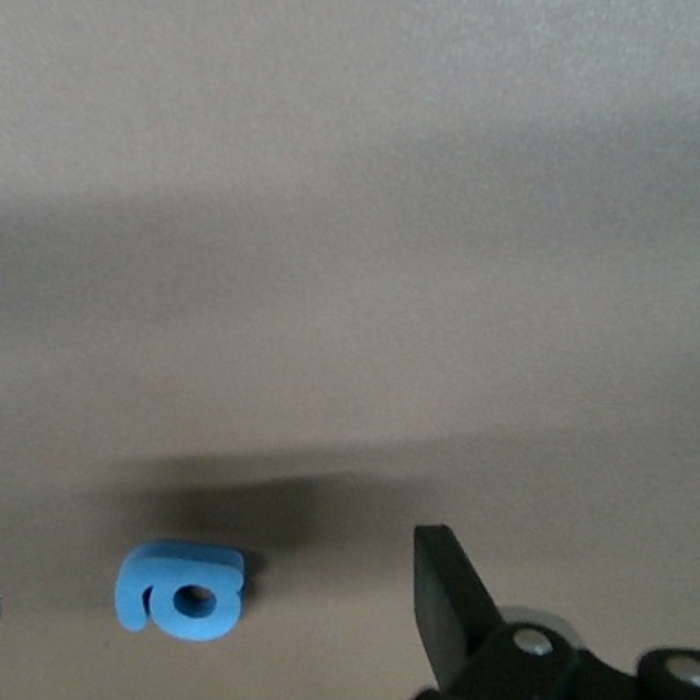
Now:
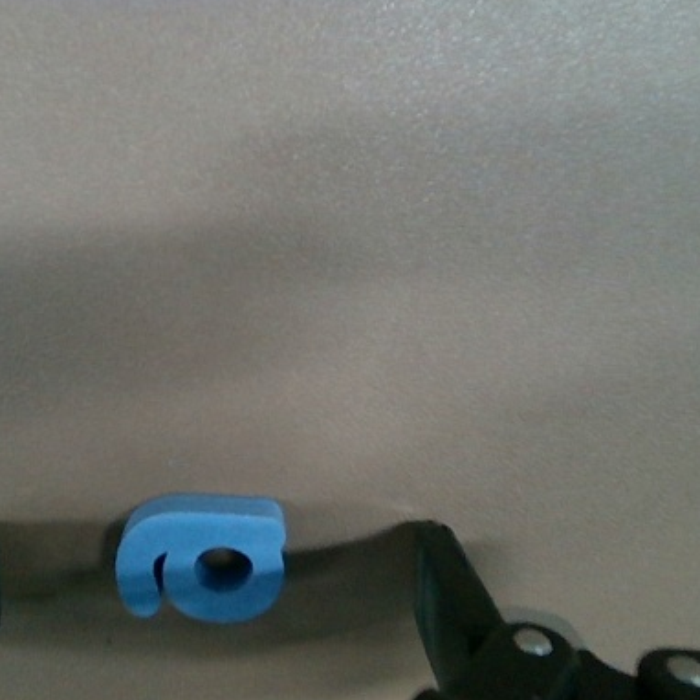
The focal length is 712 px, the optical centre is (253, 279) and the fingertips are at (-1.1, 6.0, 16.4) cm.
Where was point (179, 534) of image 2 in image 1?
[162, 574]
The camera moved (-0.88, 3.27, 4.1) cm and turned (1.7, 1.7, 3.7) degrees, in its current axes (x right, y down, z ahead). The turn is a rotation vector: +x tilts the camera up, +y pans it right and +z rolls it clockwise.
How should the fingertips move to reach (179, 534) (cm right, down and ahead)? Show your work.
Same point in image 1: (162, 574)
Lens distortion: small
With the camera's turn undone = (162, 574) rotated by (-1.7, -1.7, -3.7) degrees = (159, 606)
Parallax in y = 606 − 534 = 72 px
Pixels from centre = 606 − 279 = 327 px
Depth = (focal length × move down − pixels from centre × move ahead) / parallax = (712 × 3.27 − 327 × 4.1) / 72 = (2328.24 − 1340.7) / 72 = 987.54 / 72 = 13.7 cm
Right of the camera = (x − centre x) × depth / focal length = (179 − 253) × 13.7 / 712 = -1.4 cm
Down from the camera = (y − centre y) × depth / focal length = (534 − 279) × 13.7 / 712 = 4.9 cm
Offset = (right, down, depth) − fingertips = (-1.4, 4.9, 13.7) − (-1.1, 6.0, 16.4) = (-0.3, -1.1, -2.7) cm
Would closing now pinch that exact spot? maybe
